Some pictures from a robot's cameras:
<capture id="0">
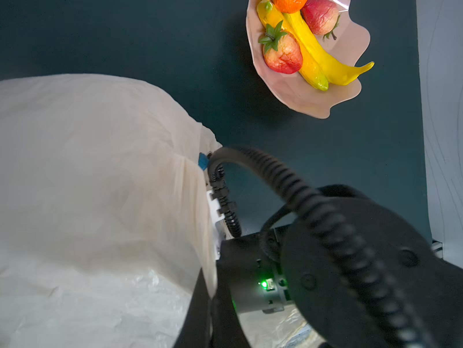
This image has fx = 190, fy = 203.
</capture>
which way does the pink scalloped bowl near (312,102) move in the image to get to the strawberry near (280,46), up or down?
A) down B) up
B) up
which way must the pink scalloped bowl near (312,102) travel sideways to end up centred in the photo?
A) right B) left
B) left
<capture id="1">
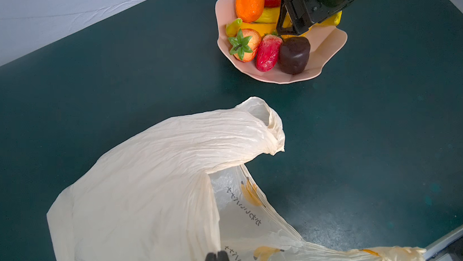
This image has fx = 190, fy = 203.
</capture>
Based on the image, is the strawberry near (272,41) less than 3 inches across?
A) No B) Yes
B) Yes
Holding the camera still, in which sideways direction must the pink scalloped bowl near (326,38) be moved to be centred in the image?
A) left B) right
A) left
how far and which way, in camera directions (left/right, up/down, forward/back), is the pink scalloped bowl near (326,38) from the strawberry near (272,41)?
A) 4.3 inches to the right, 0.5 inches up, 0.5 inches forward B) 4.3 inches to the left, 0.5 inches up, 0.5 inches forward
A) 4.3 inches to the right, 0.5 inches up, 0.5 inches forward
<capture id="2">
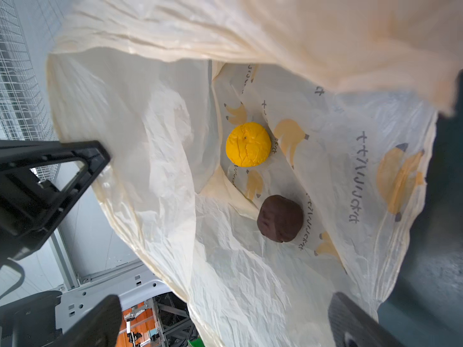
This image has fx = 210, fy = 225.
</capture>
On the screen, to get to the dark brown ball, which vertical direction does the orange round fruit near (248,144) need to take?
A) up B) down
B) down
